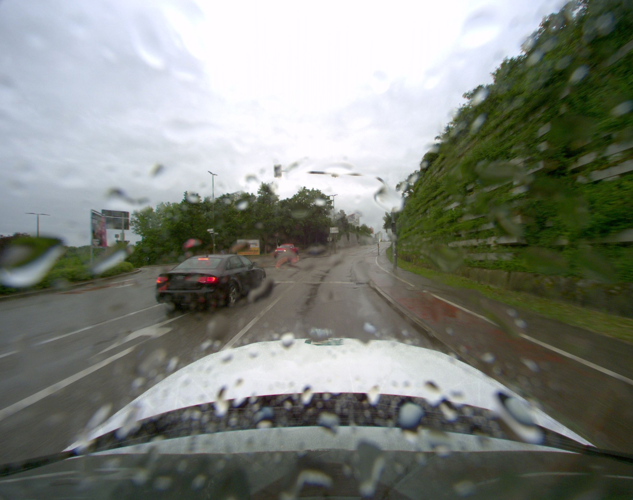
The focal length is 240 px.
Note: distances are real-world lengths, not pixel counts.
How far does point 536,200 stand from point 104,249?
23.1 meters

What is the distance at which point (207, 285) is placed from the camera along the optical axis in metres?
5.49

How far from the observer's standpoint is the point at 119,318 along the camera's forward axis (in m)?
5.27

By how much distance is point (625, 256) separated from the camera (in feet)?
15.3

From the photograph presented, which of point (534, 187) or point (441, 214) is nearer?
point (534, 187)

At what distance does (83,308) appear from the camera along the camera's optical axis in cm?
630

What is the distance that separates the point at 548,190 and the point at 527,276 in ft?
10.3

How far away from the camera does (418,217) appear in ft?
61.4

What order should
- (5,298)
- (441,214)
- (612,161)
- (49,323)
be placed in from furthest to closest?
(441,214), (5,298), (612,161), (49,323)

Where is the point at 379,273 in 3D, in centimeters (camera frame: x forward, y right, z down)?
(1323, 329, 135)

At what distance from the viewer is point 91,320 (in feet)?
17.2

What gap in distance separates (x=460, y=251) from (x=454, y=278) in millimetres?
1496

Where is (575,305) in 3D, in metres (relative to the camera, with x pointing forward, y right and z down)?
(5.26, 5.65, 1.25)

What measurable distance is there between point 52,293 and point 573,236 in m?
16.9

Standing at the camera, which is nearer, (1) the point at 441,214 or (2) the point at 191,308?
(2) the point at 191,308

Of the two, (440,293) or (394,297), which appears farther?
(440,293)

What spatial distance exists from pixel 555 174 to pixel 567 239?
8.96 feet

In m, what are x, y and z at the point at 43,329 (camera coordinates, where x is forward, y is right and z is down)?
(4.74, -5.55, 1.60)

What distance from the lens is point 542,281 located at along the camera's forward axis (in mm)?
6138

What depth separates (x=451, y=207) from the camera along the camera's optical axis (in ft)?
44.9

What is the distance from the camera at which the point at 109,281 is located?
39.6 ft

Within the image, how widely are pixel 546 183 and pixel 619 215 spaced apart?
2480 mm

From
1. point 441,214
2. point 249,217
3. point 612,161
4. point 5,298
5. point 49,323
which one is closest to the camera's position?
point 49,323
